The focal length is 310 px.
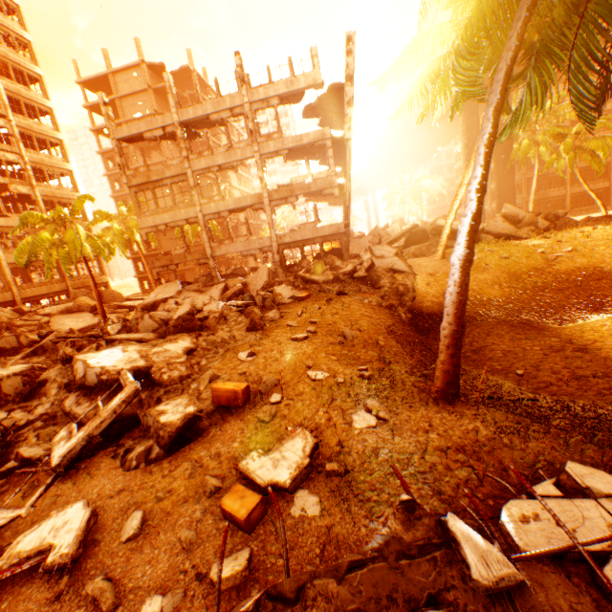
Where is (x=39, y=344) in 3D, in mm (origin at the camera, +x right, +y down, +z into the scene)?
(-15040, 2187, 17281)

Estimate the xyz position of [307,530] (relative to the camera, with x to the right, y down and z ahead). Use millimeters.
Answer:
(17, 2717, 3707)

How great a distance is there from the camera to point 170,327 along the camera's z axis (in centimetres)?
1059

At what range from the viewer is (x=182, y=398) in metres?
6.65

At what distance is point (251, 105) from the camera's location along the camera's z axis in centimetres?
2009

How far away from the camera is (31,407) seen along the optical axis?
29.0ft

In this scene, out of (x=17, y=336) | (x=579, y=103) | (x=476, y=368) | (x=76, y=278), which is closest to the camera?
(x=579, y=103)

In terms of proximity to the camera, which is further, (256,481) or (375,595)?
(256,481)

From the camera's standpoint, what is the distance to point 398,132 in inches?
1708

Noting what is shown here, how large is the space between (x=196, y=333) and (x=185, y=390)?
2860 millimetres

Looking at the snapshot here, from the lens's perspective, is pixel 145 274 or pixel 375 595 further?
pixel 145 274

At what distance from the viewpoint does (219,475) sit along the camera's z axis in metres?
4.81

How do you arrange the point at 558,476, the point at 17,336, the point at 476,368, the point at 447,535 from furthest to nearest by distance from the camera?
1. the point at 17,336
2. the point at 476,368
3. the point at 558,476
4. the point at 447,535

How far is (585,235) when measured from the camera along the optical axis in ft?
56.4

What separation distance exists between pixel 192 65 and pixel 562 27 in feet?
180

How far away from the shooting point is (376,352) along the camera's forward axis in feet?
29.5

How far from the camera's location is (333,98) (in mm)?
20938

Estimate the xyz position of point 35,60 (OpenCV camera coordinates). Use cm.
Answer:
(-2677, -2431, 3033)

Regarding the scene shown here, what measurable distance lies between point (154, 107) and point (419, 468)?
53.6 m

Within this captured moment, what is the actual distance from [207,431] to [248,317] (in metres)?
6.40

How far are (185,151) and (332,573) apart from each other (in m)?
24.3

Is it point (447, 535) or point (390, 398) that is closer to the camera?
point (447, 535)

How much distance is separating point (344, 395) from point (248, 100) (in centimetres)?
2093
